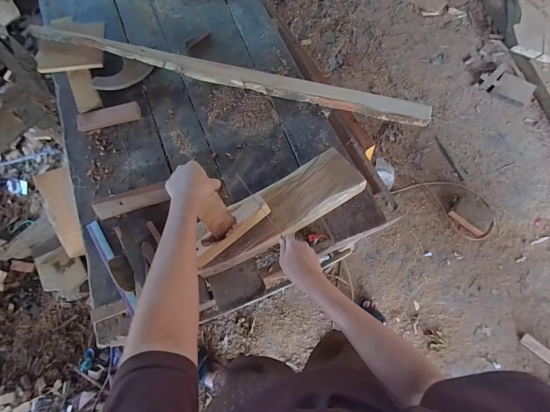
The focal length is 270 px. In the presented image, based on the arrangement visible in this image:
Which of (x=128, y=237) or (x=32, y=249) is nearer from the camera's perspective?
(x=128, y=237)

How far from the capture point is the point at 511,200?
57.91 inches

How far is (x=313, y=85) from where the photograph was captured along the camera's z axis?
85.5cm

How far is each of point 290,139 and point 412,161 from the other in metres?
1.072

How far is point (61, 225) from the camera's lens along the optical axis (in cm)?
133.0

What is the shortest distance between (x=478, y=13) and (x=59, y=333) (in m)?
3.341

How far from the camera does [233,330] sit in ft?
4.215

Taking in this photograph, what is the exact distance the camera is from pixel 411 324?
1277mm

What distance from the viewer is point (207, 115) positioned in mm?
863

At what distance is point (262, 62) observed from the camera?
947mm

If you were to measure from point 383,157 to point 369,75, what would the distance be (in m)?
0.653

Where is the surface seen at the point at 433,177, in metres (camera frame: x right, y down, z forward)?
(0.921, -0.166, 1.569)

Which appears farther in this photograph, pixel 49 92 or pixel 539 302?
pixel 539 302

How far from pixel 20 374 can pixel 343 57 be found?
8.405 ft

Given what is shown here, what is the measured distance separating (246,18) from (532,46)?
191.3 cm

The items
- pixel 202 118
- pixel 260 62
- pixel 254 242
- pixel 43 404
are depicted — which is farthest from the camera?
pixel 43 404

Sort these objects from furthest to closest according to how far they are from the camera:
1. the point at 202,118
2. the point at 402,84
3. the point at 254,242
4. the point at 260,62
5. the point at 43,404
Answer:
1. the point at 402,84
2. the point at 43,404
3. the point at 260,62
4. the point at 202,118
5. the point at 254,242

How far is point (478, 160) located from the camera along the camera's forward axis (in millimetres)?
1557

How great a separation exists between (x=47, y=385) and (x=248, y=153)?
4.713 ft

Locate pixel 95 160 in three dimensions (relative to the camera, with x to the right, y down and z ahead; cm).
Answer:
(-53.6, -13.5, 80.7)

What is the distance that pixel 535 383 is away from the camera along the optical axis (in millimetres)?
316

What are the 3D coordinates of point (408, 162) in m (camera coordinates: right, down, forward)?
(0.775, -0.252, 1.578)

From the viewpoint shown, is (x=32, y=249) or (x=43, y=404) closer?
(x=43, y=404)
